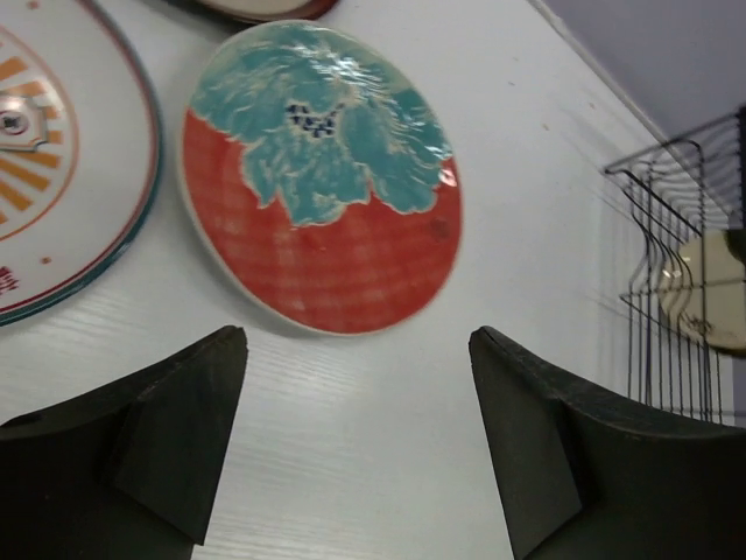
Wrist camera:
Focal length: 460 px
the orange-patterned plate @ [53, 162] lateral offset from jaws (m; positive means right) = -0.156
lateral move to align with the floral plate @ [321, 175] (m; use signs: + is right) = -0.031
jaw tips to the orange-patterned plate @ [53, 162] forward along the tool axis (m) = 0.110
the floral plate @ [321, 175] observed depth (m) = 0.312
